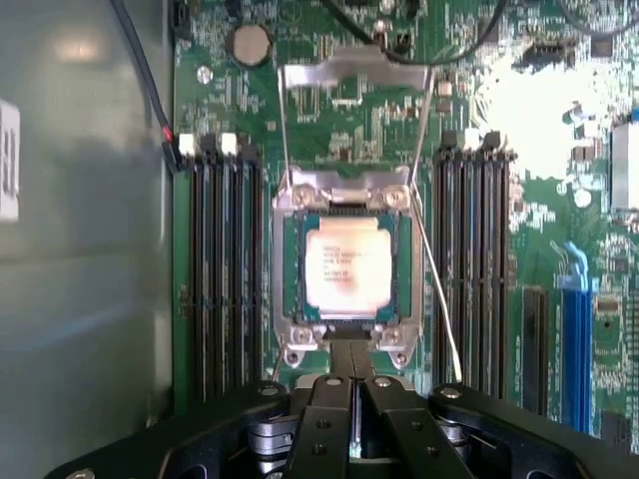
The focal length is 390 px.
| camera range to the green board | 20.2 cm |
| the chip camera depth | 19.4 cm |
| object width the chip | 4.3 cm |
